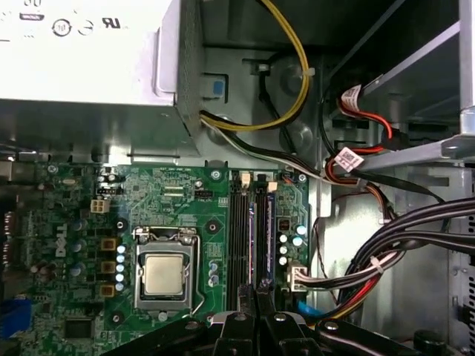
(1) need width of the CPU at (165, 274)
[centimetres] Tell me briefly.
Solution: The CPU at (165, 274) is approximately 3.2cm in width.
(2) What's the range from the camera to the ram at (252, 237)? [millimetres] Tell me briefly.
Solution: The distance from the camera to the ram at (252, 237) is 238mm.
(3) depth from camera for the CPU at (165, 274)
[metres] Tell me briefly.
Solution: The camera is separated from the CPU at (165, 274) by 0.233m.
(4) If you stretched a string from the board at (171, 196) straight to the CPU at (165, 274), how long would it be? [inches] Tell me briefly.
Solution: Going straight from the board at (171, 196) to the CPU at (165, 274) covers 2.5in.
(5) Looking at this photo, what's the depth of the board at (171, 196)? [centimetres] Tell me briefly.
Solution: In camera coordinates, the board at (171, 196) has a depth of 24.2cm.
